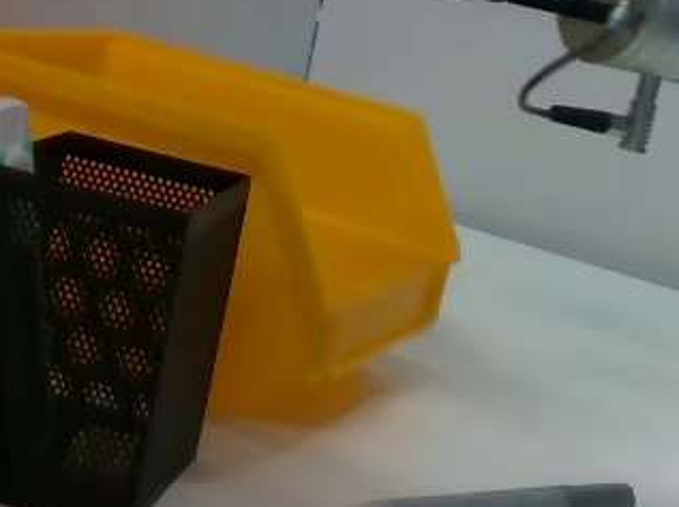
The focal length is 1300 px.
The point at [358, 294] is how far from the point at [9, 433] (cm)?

15.6 cm.

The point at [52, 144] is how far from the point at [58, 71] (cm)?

7.7 cm.

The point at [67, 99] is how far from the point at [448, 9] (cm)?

49.2 cm.

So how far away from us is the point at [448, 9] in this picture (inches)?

38.5 in.

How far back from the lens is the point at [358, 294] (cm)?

53.6 cm.

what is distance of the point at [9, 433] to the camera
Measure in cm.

43.7 cm.

